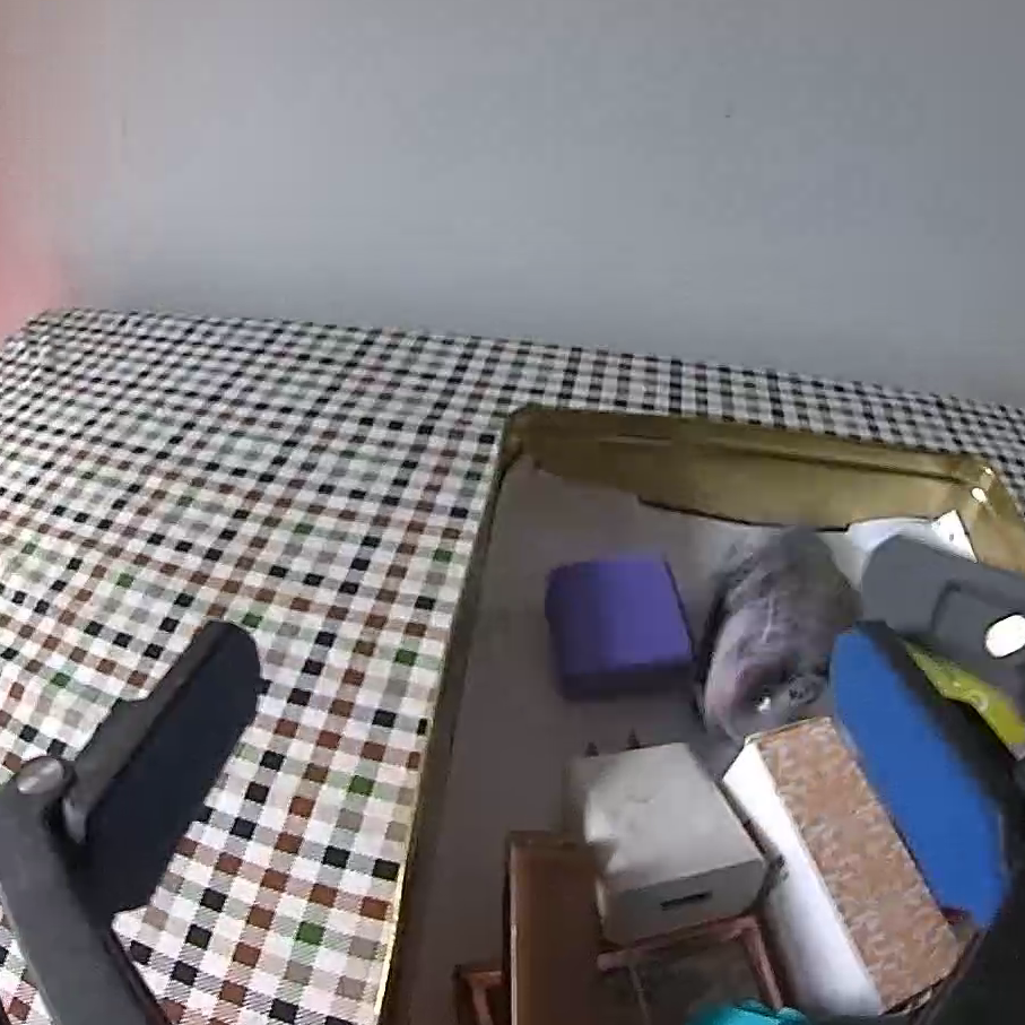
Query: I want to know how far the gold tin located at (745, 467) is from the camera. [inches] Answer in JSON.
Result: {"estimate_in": 9.8}
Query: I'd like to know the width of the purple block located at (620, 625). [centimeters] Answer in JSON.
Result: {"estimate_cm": 4.0}
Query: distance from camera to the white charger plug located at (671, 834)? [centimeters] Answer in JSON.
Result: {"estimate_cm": 13.1}
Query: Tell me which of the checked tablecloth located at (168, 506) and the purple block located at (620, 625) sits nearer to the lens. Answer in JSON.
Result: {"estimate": "purple block"}
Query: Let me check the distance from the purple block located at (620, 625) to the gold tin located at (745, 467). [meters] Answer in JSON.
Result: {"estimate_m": 0.090}
